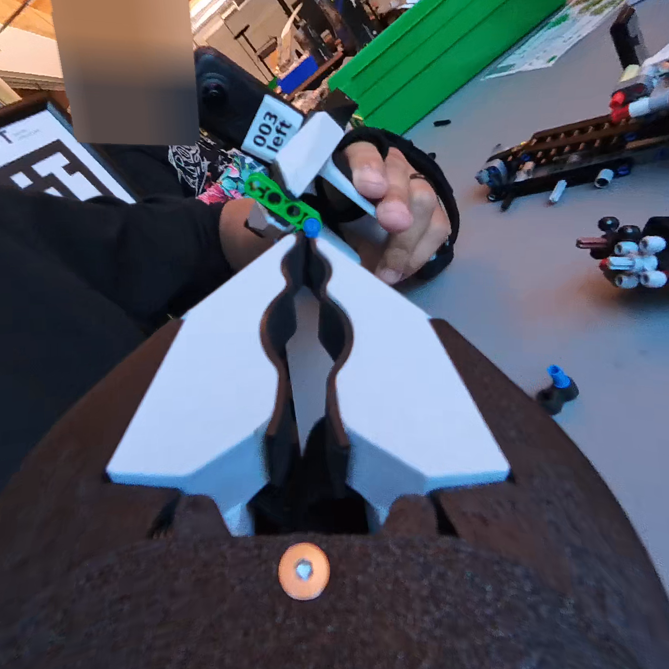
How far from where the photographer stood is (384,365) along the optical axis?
0.09 m

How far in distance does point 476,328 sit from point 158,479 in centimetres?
19.7

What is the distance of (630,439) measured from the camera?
155mm

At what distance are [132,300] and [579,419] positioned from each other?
354mm

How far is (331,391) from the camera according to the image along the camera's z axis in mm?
80

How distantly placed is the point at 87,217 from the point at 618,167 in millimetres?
409

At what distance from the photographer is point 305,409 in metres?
0.28

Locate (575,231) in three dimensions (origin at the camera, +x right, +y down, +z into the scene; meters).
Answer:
(0.131, -0.058, 0.232)

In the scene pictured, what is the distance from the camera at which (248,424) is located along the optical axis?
73 millimetres

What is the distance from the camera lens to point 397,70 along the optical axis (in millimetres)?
491

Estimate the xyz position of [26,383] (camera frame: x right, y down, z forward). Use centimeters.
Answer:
(-18.8, 2.8, 24.8)

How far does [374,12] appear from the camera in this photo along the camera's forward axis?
1.23 m

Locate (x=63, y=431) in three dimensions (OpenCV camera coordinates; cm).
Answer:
(-4.6, 1.6, 7.1)

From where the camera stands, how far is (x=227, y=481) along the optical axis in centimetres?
7.0

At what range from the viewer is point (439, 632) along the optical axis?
5.0 cm
